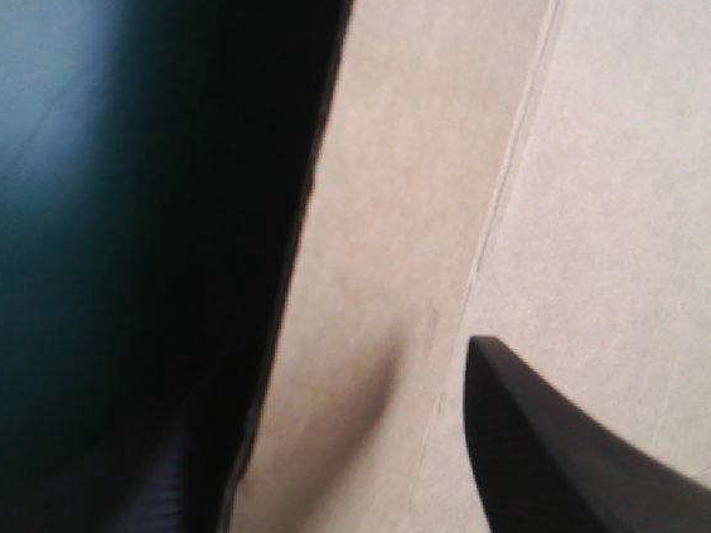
Depth comparison between the surface at (173, 424) and the surface at (188, 354): which is farther?
the surface at (188, 354)
Say how far the surface at (431, 459) is from the surface at (671, 478). Measure in mm.
~120 mm
Checking: how far is the surface at (120, 8) from the surface at (173, 424)? Measure in mm.
~58 mm
